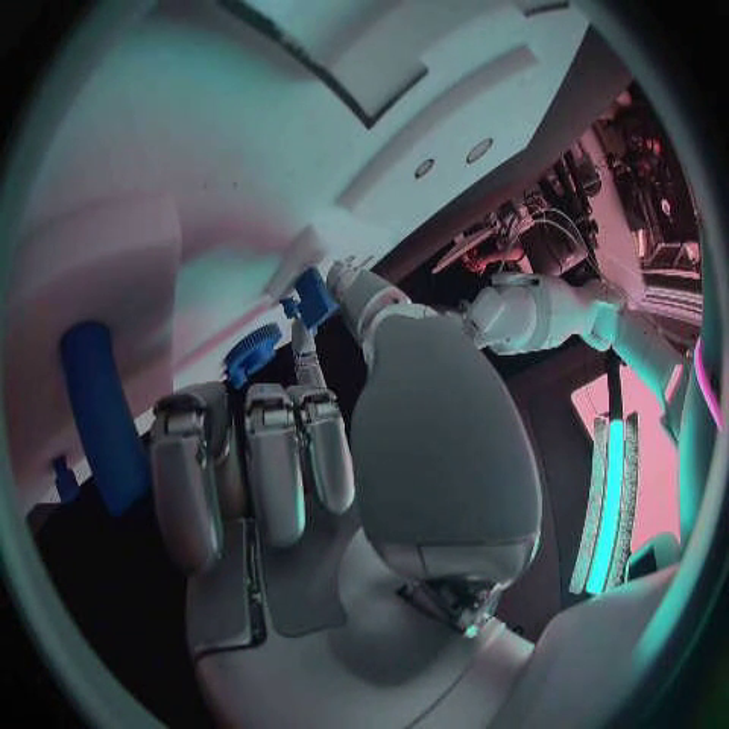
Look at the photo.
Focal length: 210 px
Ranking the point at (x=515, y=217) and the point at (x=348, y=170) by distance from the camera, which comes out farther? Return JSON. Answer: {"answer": "point at (x=515, y=217)"}
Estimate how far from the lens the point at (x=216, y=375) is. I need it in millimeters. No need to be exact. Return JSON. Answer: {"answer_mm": 191}
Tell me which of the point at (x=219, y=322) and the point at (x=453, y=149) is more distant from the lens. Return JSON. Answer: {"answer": "point at (x=219, y=322)"}
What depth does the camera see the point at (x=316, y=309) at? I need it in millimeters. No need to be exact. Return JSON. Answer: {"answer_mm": 119}
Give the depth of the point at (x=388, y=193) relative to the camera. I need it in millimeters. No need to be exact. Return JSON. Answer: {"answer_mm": 97}
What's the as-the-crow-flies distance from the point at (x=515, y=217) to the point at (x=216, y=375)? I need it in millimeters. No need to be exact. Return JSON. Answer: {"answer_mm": 1403}
